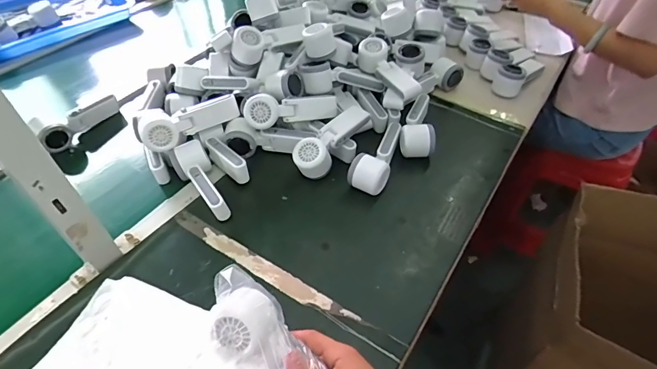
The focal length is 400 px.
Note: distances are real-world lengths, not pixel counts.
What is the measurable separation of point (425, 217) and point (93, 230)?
48.2 centimetres

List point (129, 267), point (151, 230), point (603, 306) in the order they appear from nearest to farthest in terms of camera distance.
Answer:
point (129, 267)
point (151, 230)
point (603, 306)

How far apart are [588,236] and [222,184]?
91.1 centimetres

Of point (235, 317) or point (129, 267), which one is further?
point (129, 267)

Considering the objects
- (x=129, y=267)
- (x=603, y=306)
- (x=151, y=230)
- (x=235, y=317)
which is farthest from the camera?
(x=603, y=306)

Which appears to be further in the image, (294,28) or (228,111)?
(294,28)

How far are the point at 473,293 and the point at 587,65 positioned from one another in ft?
2.738

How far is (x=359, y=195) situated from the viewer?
672 millimetres

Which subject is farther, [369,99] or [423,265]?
[369,99]

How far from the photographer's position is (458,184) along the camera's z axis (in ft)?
2.283

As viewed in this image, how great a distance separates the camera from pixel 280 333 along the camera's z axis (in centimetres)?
37.5

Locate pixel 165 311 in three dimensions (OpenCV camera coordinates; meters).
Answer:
(-0.196, 0.154, 0.483)

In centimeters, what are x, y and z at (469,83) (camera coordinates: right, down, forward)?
(32.1, -23.0, 90.0)

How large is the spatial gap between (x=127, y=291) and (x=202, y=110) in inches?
12.91

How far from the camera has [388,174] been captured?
667 mm

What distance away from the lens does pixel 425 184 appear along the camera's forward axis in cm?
71.6

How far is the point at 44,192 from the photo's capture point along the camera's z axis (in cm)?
45.3

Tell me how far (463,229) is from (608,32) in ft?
1.744

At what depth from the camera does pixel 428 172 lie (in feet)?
2.402

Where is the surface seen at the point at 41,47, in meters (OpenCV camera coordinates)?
(-0.718, -0.343, 1.018)

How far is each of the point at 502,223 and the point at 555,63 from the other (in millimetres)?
550

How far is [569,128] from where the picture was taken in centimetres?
99.7

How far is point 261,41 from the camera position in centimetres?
77.0
